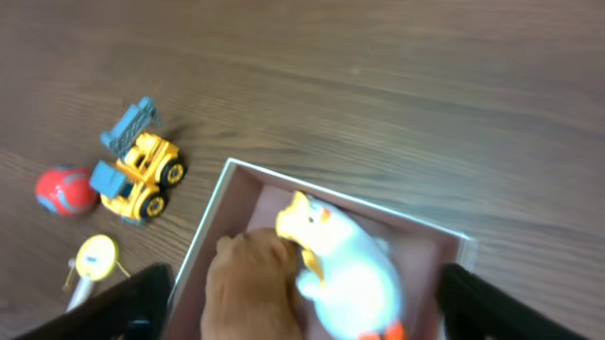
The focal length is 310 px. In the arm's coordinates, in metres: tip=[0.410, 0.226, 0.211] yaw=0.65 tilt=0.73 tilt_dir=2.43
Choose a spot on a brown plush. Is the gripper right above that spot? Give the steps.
Brown plush: pixel (250, 291)
Going straight down, the gripper lands at: (337, 266)
Error right in the image ≈ -0.066 m
Error up in the image ≈ -0.018 m
Image right, in the arm's axes = (cos(yaw), sin(yaw)) = (cos(0.65), sin(0.65)) = (0.796, 0.605)
Image up, in the arm's axes = (-sin(yaw), cos(yaw)) = (-0.605, 0.796)
Move = error right * image right + error up * image up = -0.066 * (0.796, 0.605) + (-0.018) * (-0.605, 0.796) = (-0.042, -0.054) m
Goal = tip + move = (0.410, 0.226) + (-0.042, -0.054) = (0.368, 0.172) m
Distance to move = sqrt((-0.042)^2 + (-0.054)^2) = 0.068 m
Lined up (within 0.02 m)? 0.068 >= 0.02, so no
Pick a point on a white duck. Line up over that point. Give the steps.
White duck: pixel (350, 281)
Going straight down, the gripper lands at: (337, 266)
Error right in the image ≈ 0.009 m
Error up in the image ≈ -0.011 m
Image right, in the arm's axes = (cos(yaw), sin(yaw)) = (cos(0.65), sin(0.65)) = (0.796, 0.605)
Image up, in the arm's axes = (-sin(yaw), cos(yaw)) = (-0.605, 0.796)
Move = error right * image right + error up * image up = 0.009 * (0.796, 0.605) + (-0.011) * (-0.605, 0.796) = (0.014, -0.003) m
Goal = tip + move = (0.410, 0.226) + (0.014, -0.003) = (0.424, 0.223) m
Distance to move = sqrt(0.014^2 + (-0.003)^2) = 0.014 m
Already lined up (within 0.02 m)? 0.014 < 0.02, so yes
